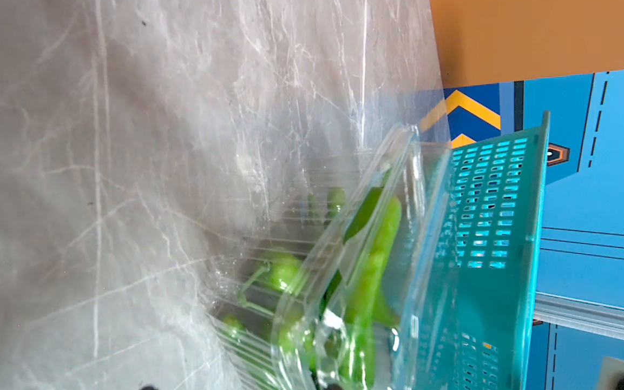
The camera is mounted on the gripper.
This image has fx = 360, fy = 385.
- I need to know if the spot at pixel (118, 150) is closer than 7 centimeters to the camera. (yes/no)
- No.
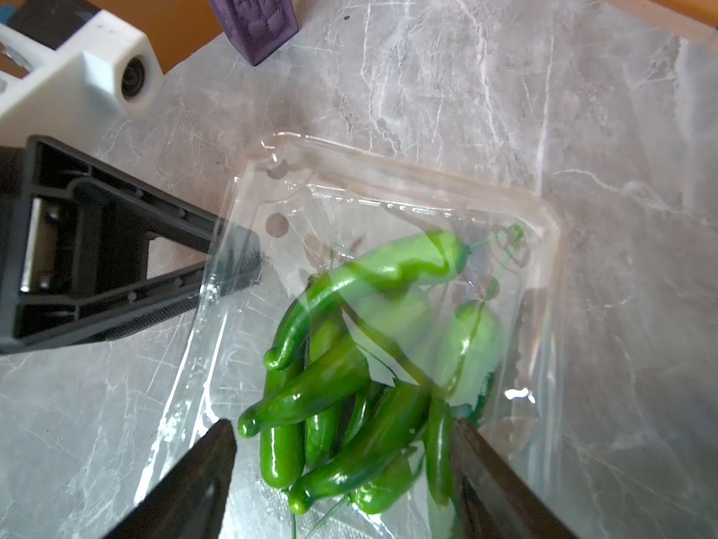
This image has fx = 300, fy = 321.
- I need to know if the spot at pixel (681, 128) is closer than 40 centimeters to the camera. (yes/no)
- Yes.
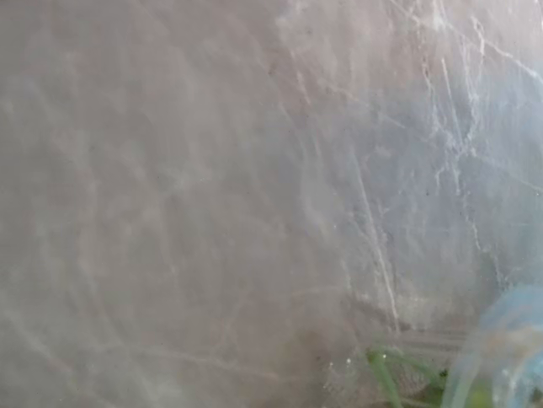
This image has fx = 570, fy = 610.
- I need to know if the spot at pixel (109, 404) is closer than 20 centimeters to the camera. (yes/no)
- Yes.
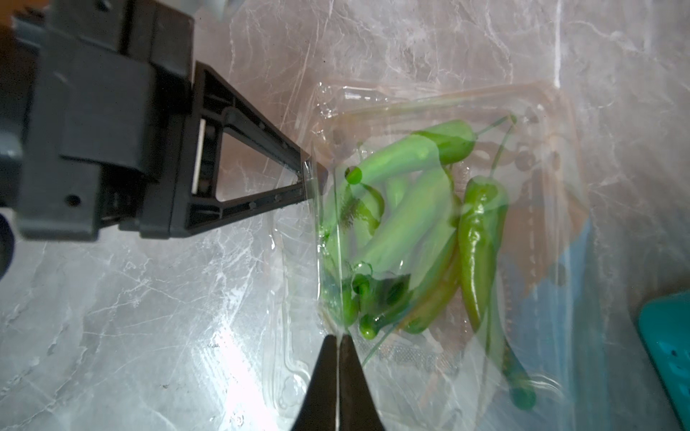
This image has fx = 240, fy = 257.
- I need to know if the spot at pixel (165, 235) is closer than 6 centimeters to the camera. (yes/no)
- No.
